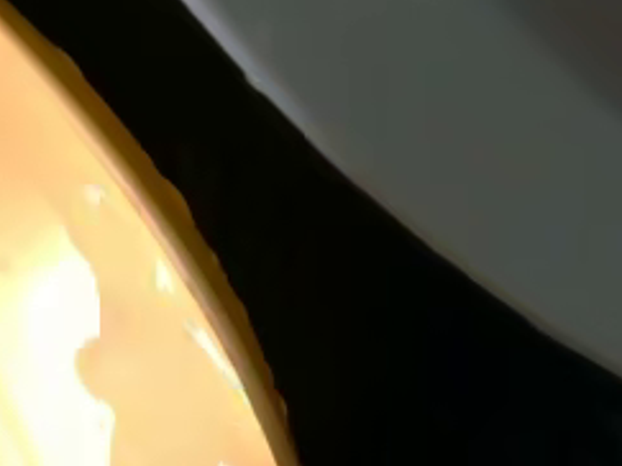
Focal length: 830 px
How much extra depth does the spot at <159, 362> have over the spot at <579, 19>?
=> About 24 millimeters
Depth to the spot at <431, 24>, please.
=> About 72 millimeters
I'd like the distance from the camera to the spot at <119, 14>.
=> About 84 millimeters
Need depth of the spot at <49, 1> from the camera.
=> About 85 millimeters
What's the camera depth reading for the spot at <167, 121>?
=> About 86 millimeters
Need depth of the spot at <293, 37> from the camera.
=> About 74 millimeters
